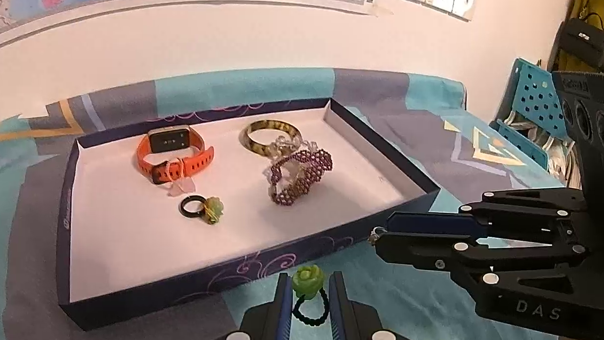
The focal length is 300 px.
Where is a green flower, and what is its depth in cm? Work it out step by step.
Pixel: (309, 279)
Opposite edges: (296, 270), (318, 292)
Span in pixels = √((318 − 296)² + (292 − 270)²) = 31 px
Real span ≈ 1.3 cm
Distance = focal length × real span ÷ span in pixels = 300 × 1.3 ÷ 31 = 12.6 cm
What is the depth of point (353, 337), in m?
0.08
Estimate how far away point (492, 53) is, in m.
0.59
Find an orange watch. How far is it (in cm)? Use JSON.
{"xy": [173, 138], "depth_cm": 26.5}
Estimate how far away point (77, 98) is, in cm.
25.5
